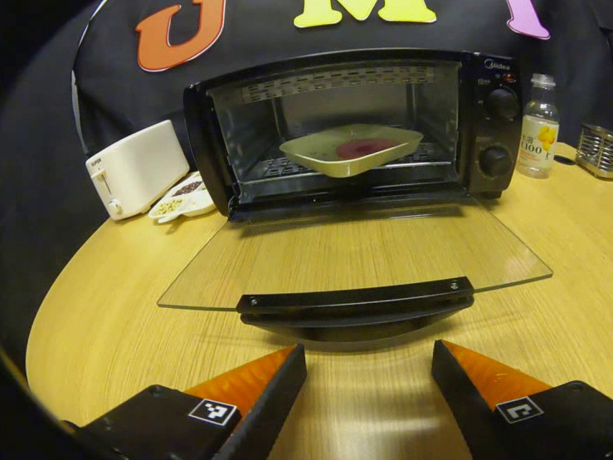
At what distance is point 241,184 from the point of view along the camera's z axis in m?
0.288

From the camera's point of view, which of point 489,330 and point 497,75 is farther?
point 497,75

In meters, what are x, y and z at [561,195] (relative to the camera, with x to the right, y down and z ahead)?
(0.313, -0.056, 0.214)

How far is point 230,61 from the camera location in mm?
467

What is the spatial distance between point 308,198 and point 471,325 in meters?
0.196

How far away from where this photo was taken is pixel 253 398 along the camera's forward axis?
8.6 centimetres

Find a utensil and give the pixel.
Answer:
(600, 149)

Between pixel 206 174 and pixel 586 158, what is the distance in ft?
1.867

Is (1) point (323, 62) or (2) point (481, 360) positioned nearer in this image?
(2) point (481, 360)

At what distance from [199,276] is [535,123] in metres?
0.448

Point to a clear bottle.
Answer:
[538, 126]

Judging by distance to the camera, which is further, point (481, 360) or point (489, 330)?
point (489, 330)

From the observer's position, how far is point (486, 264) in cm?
16.9

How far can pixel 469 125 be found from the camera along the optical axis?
185mm

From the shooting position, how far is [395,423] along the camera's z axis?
98mm

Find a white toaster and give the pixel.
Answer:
(133,168)

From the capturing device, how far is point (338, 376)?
0.133 meters

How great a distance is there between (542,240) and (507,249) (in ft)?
0.152

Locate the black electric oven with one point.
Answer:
(349, 129)

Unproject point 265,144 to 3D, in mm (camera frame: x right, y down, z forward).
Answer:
(-65, -139, 365)

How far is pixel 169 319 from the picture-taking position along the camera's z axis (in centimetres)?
20.6
